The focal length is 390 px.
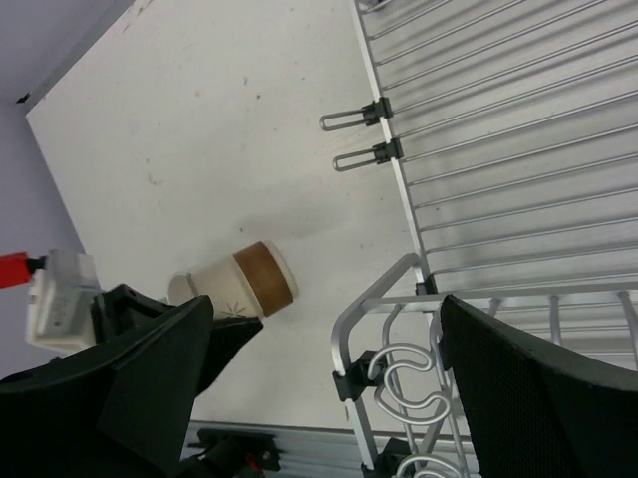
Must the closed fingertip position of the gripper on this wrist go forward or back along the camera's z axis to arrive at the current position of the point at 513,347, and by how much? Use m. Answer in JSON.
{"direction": "back", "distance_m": 0.056}

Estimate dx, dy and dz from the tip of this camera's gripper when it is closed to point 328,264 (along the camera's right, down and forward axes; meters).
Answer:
(0.003, 0.008, 0.374)

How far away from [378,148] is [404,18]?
0.137 m

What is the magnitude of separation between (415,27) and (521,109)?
13.2cm

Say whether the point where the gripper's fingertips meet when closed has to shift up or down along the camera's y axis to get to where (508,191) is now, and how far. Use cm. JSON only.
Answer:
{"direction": "up", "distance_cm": 7.1}

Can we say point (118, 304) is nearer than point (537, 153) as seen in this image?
Yes

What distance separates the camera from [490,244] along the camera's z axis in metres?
0.411

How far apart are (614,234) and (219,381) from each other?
64.2 centimetres

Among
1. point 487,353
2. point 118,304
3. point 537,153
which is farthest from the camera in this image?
point 537,153

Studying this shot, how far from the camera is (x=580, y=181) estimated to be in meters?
0.354

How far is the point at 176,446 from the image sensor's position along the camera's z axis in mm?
117

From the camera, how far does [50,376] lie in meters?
0.078

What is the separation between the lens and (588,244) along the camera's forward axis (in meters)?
0.365

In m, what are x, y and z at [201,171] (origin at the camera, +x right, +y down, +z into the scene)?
(-0.188, -0.111, 0.588)

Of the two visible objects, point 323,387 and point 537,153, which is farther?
point 323,387

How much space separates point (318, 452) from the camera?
0.630 m

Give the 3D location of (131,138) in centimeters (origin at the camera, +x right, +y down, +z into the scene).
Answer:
(-32.7, -17.7, 64.8)

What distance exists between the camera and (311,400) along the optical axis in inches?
24.17

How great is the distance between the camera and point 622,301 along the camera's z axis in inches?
7.14

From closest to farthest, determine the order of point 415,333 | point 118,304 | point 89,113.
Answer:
point 118,304 → point 415,333 → point 89,113

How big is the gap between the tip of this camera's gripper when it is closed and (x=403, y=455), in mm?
155

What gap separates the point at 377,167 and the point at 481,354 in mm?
361

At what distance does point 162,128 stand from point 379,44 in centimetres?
36.6

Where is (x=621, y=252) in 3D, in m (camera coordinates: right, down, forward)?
(0.269, 0.007, 0.354)

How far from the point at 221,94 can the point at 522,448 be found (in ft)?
1.774

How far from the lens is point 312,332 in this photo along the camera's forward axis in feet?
1.879

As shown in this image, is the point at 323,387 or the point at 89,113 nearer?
the point at 323,387
